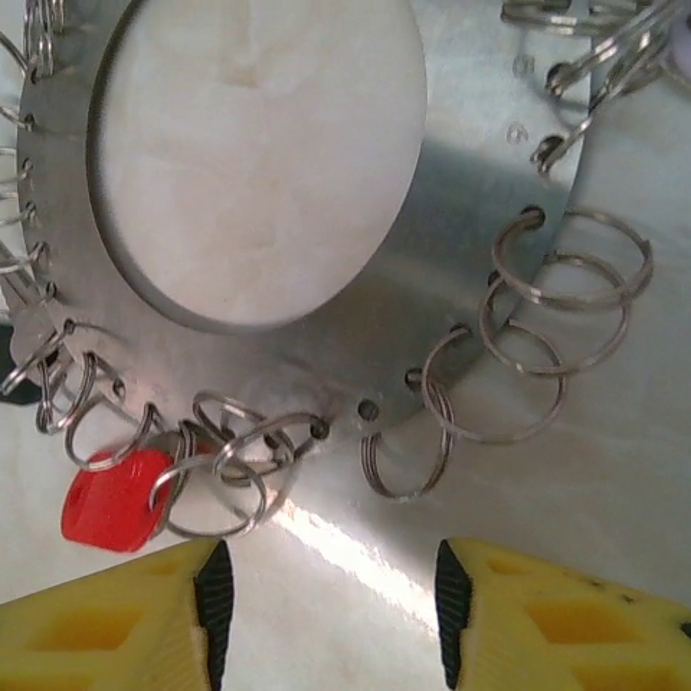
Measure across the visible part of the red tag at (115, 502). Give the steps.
True size ≈ 2.0 cm
Edges: (105, 548), (127, 457)
Size in pixels = √((127 - 105)² + (548 - 457)²) = 94 px
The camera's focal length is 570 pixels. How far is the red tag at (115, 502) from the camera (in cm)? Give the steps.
Depth = focal length × true size / size in pixels = 570 × 2.0 / 94 = 12.1 cm
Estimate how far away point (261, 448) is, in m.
0.122
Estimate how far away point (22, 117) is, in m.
0.153
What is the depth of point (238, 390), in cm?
12.5
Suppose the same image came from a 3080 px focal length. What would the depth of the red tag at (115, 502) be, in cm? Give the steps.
Depth = focal length × true size / size in pixels = 3080 × 2.0 / 94 = 65.5 cm
